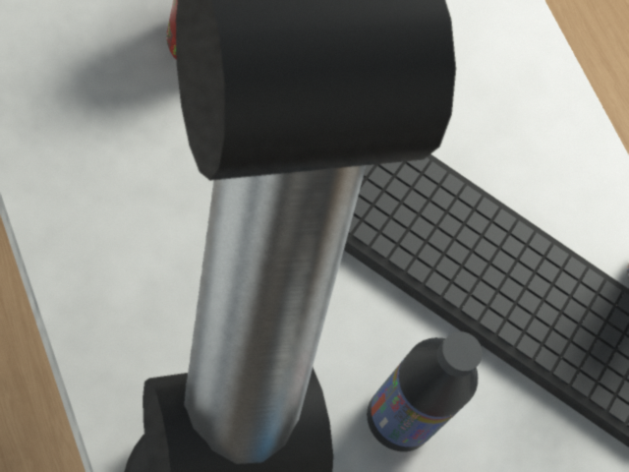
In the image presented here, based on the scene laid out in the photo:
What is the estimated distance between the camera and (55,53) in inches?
43.08

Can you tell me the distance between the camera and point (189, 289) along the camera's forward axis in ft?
3.357

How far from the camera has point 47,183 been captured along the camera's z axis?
3.402 ft

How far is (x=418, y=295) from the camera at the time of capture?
1.056m

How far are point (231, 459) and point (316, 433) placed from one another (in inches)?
2.27

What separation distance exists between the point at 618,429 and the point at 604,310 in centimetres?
10.9

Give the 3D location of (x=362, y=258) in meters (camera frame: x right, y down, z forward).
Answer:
(0.042, 0.019, 1.062)

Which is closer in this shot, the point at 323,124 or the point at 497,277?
the point at 323,124

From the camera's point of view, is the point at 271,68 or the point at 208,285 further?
the point at 208,285

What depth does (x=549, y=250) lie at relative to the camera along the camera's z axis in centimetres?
110.3

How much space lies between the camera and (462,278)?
1.066 metres

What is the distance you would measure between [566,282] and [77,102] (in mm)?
463

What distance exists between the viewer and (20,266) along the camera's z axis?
101.4 centimetres

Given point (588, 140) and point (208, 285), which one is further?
point (588, 140)

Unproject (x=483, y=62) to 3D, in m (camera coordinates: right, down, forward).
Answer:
(0.166, -0.170, 1.198)

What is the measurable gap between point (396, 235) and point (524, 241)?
0.120 m

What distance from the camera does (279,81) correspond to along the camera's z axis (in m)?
0.513
